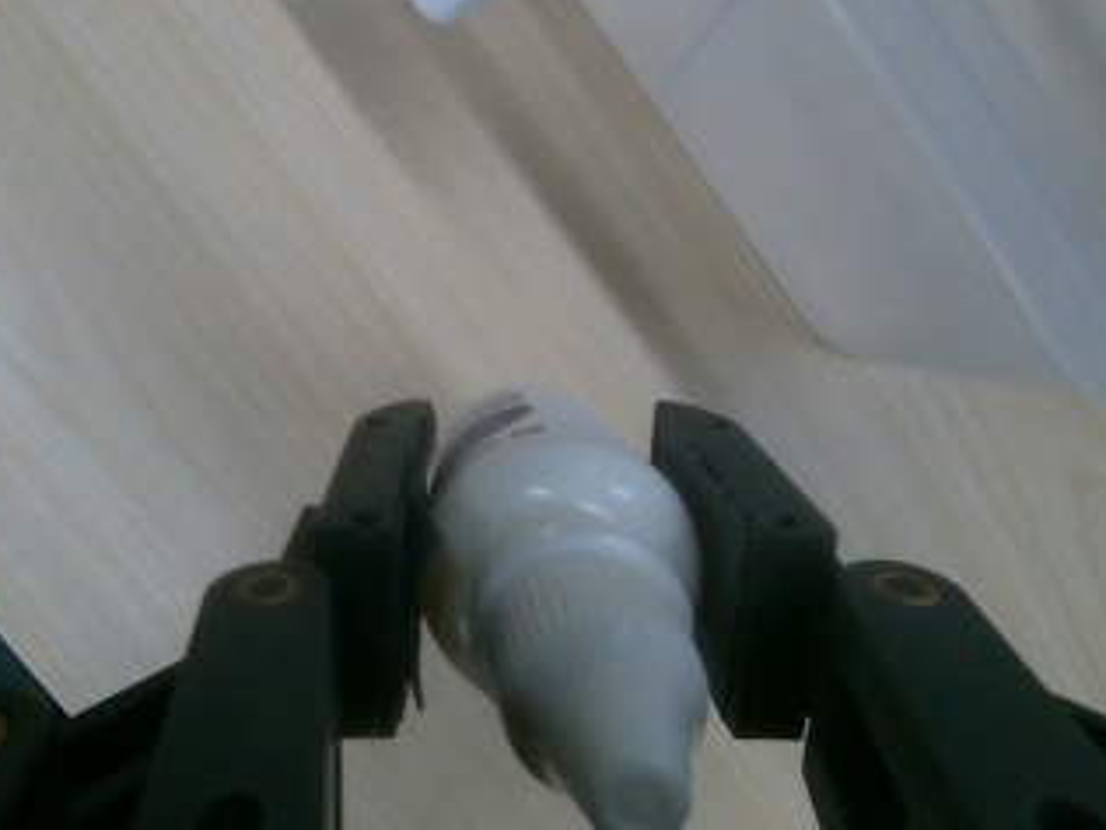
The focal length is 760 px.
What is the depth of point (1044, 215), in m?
0.186
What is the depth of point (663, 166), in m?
0.182
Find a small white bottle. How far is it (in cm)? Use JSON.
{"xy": [558, 583], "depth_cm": 7.2}
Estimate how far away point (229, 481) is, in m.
0.193
